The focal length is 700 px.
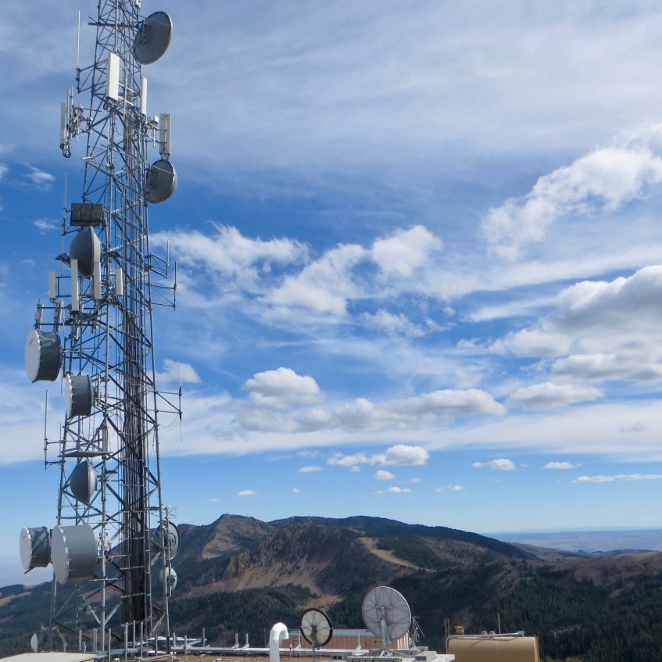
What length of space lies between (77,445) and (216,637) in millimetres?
56565

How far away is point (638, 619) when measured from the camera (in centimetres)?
5227

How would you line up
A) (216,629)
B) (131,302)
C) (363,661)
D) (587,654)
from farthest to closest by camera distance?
(216,629)
(587,654)
(131,302)
(363,661)

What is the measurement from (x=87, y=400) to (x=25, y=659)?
7.08 m

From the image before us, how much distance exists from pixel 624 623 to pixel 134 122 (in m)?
48.7

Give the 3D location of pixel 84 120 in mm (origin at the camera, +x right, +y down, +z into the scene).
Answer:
(-8294, -7069, 23520)

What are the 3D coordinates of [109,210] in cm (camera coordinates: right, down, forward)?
(-743, -402, 2332)

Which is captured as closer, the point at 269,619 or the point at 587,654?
the point at 587,654

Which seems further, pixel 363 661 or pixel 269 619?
pixel 269 619

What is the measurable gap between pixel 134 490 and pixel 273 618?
205 ft

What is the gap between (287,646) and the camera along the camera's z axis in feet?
85.9

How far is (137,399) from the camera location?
2294 centimetres

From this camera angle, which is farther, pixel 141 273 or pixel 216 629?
pixel 216 629

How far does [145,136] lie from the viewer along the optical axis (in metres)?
25.3

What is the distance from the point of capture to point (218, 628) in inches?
2880

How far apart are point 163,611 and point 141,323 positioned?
376 inches

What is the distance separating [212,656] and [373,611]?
597cm

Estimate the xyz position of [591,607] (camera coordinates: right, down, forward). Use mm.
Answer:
(24113, 25682, 64980)

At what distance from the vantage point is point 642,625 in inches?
1959

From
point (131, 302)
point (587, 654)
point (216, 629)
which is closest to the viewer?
point (131, 302)

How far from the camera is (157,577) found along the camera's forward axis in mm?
23306

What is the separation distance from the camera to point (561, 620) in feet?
208

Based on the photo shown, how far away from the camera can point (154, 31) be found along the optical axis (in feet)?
82.2
